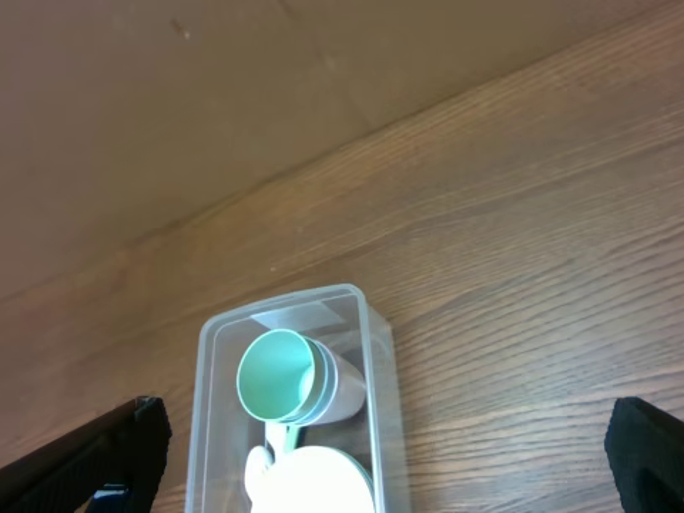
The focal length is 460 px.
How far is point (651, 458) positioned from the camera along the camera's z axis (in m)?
0.074

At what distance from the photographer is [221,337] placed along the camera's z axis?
483 mm

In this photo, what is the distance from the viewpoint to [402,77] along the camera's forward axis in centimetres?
53.4

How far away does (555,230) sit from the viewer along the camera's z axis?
0.449m

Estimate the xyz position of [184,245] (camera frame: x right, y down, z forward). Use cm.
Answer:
(-23.0, -1.6, 70.2)

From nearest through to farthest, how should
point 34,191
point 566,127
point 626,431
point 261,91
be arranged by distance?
point 626,431, point 566,127, point 261,91, point 34,191

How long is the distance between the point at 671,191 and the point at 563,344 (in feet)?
0.586

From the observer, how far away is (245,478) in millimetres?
480

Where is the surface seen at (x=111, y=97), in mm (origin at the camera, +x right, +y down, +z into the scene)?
(-245, -170, 513)

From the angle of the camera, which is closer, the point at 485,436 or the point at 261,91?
the point at 485,436

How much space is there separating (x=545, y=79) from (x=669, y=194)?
199 mm

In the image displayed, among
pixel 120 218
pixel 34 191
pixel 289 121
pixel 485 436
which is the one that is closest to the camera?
pixel 485 436

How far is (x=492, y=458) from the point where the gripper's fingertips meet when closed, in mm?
362

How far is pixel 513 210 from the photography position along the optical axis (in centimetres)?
47.8

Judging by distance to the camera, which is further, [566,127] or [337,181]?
[337,181]

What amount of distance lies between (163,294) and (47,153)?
22.8 centimetres

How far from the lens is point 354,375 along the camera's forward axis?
45.1 cm

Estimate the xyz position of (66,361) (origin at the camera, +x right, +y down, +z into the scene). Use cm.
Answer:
(-41.1, 15.7, 72.7)

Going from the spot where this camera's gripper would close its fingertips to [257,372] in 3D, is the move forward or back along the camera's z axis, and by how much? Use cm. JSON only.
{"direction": "forward", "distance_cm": 32.2}

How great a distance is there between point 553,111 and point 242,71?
13.58 inches

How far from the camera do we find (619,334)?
1.272 feet

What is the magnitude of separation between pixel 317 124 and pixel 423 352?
31.1 centimetres

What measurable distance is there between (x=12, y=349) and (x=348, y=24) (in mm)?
751

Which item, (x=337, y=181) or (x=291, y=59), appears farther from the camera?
(x=337, y=181)

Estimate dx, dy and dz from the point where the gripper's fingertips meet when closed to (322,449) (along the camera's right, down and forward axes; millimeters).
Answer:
(-24, 138, 322)

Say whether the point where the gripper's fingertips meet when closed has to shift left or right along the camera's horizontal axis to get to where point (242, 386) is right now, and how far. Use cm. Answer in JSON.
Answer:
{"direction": "left", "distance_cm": 9.1}

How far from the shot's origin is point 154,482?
3.79 inches
